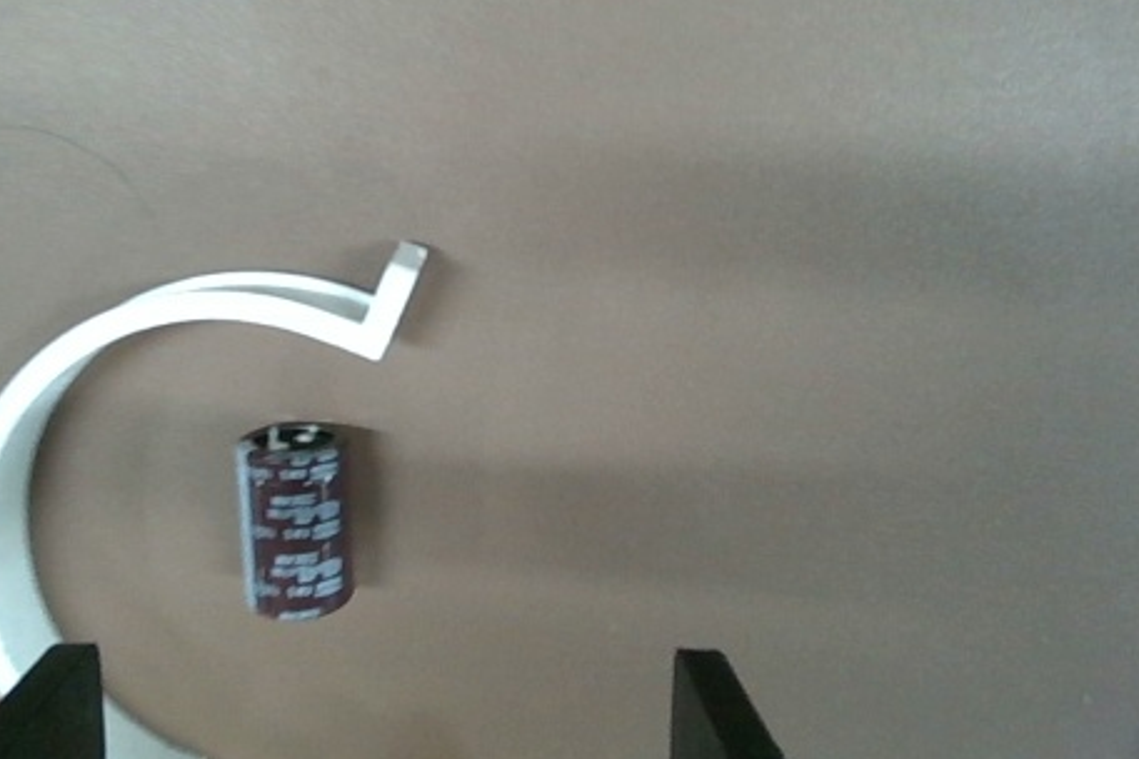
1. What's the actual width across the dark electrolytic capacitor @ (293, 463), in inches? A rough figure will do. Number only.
1
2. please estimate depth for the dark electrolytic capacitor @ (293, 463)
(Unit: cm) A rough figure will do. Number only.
25
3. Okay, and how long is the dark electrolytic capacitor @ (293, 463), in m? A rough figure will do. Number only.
0.05
